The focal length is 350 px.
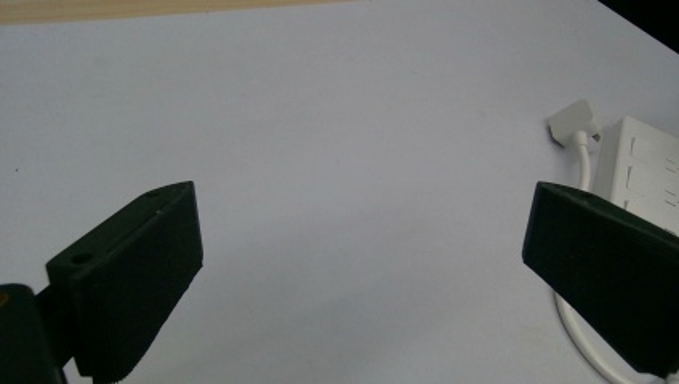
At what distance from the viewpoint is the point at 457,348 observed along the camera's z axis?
8.04 inches

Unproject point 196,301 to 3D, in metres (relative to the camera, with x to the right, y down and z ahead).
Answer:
(-0.081, 0.061, 0.194)

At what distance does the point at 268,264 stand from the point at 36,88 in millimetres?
227

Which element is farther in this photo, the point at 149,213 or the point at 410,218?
the point at 410,218

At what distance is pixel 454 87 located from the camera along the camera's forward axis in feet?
1.153

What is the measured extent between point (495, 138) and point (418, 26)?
0.179 m

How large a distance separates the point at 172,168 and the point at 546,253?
230 mm

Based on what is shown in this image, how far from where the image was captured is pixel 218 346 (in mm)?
183

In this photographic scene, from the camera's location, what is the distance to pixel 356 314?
0.674 feet

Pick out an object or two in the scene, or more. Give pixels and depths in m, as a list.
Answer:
- white power strip (649, 165): 0.294 m
- white plug (574, 122): 0.315 m

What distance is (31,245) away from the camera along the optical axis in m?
0.196

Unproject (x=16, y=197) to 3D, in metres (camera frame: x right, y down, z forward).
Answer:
(-0.197, 0.003, 0.211)

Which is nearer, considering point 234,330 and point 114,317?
point 114,317

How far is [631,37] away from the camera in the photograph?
49.5cm

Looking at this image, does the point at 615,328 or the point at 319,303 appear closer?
the point at 615,328

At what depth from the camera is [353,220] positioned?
0.242 metres

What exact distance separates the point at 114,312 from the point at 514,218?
27.1 centimetres

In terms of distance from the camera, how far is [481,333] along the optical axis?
0.212 metres
